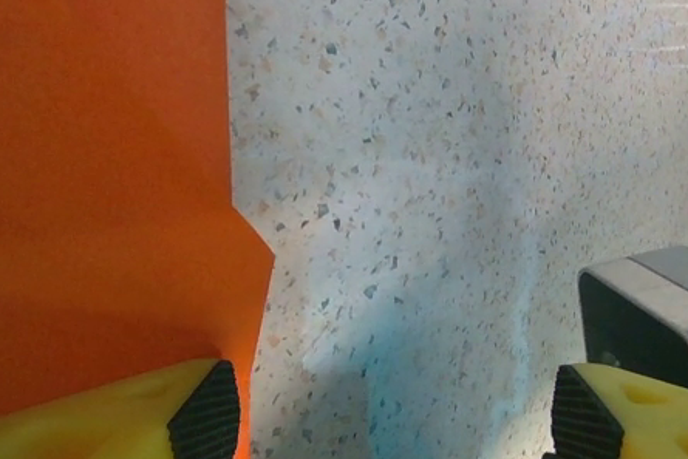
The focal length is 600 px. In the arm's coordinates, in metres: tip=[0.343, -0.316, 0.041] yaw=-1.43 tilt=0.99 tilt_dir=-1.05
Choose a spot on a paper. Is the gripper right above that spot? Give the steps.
Paper: pixel (48, 108)
Going straight down, the gripper lands at: (260, 339)
Gap right in the picture ≈ -0.035 m
Gap up in the picture ≈ 0.044 m
Picture right, in the arm's axes = (cos(yaw), sin(yaw)) = (cos(-1.43), sin(-1.43)) = (0.140, -0.990)
Picture up, in the arm's axes = (-sin(yaw), cos(yaw)) = (0.990, 0.140)
Move = gap right · picture right + gap up · picture up = -0.035 · (0.140, -0.990) + 0.044 · (0.990, 0.140) = (0.039, 0.041) m
Goal = tip + move = (0.343, -0.316) + (0.039, 0.041) = (0.382, -0.275) m
Length of the move = √(0.039² + 0.041²) = 0.057 m
Lined up (within 0.02 m)? 0.057 ≥ 0.02, so no
